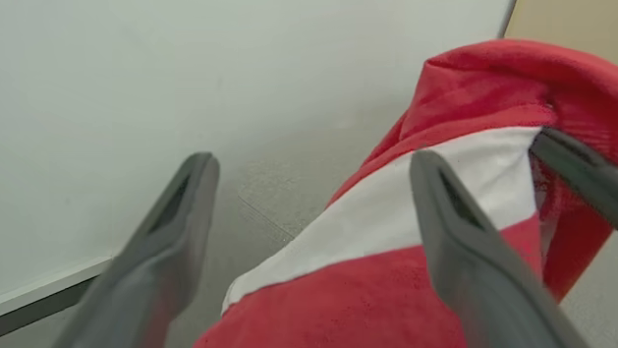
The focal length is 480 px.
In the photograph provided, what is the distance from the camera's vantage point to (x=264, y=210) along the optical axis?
54.2cm

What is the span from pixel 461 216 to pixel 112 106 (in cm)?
65.0

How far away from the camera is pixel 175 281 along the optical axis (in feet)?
0.282

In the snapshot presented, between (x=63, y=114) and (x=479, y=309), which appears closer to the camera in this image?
(x=479, y=309)

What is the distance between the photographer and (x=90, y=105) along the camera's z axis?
24.85 inches

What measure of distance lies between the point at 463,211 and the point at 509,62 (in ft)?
0.366

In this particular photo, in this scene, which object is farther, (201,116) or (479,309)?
(201,116)

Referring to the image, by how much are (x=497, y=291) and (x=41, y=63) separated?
613mm

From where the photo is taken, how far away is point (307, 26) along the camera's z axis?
88.2 centimetres

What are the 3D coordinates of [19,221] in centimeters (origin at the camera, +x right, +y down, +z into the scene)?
(-38.4, 6.4, 63.0)

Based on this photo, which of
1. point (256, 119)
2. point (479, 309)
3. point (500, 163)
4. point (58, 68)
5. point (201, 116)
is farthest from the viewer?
point (256, 119)

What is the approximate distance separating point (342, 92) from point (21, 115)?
667 mm

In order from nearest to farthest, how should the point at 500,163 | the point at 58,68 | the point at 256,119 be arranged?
the point at 500,163 < the point at 58,68 < the point at 256,119

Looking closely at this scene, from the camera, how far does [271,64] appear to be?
86.1 cm

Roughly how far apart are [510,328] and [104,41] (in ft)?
2.096

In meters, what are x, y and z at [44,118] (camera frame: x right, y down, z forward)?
(-0.334, -0.070, 0.591)

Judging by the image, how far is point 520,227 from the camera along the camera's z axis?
166mm

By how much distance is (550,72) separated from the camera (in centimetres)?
17.6

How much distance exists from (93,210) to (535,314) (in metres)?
0.735

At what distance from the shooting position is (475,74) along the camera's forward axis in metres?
0.188

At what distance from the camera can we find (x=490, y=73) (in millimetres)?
186

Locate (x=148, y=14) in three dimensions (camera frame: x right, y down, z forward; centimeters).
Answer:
(-21.8, -21.7, 63.1)

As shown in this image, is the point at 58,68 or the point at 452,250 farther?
the point at 58,68
